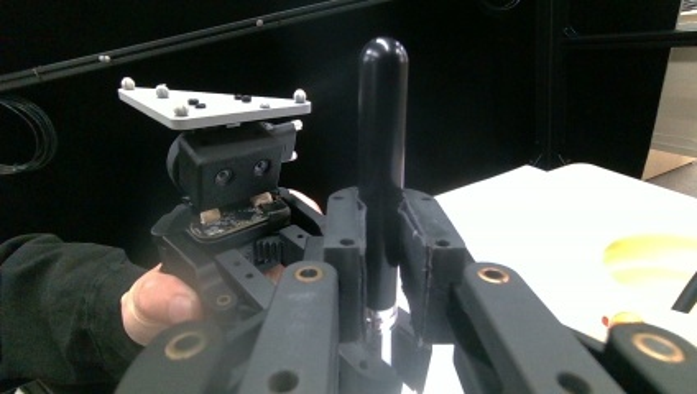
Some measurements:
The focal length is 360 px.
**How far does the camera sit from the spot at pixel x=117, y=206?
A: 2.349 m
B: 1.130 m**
B

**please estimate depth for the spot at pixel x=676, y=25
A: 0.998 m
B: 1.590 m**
A

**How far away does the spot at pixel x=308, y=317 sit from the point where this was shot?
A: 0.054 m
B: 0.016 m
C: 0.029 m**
A

